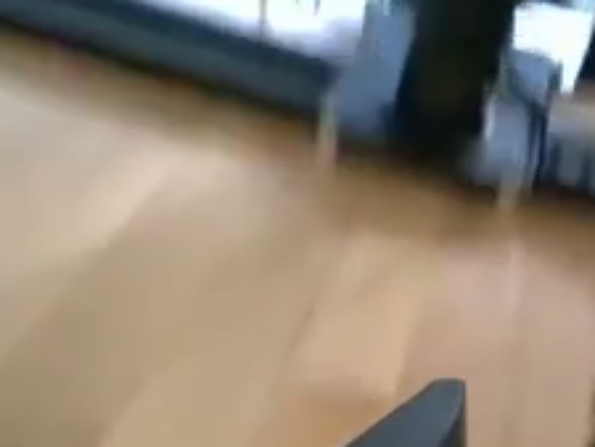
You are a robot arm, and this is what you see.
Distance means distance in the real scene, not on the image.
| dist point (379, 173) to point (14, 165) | 183 mm |
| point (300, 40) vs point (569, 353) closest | point (569, 353) |
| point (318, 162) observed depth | 493 mm |
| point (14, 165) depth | 445 mm |
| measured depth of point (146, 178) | 454 mm |
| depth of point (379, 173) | 493 mm |
